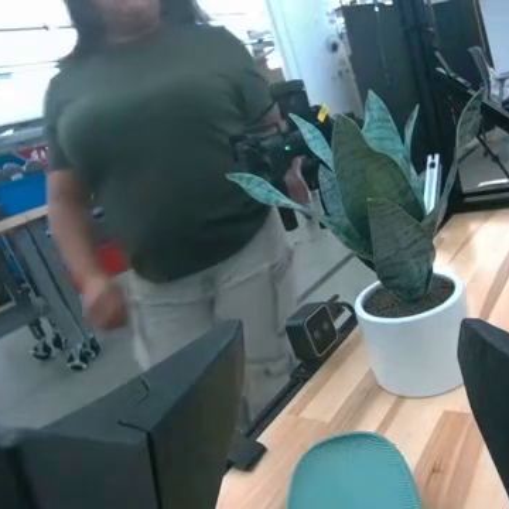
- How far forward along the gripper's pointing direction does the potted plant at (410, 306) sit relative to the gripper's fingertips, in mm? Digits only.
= 253
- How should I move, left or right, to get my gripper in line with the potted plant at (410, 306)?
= right
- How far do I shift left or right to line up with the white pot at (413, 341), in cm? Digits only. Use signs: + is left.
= -7.0
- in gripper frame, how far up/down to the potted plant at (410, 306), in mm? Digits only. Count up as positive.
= -119
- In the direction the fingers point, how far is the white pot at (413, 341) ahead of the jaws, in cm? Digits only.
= 21.8
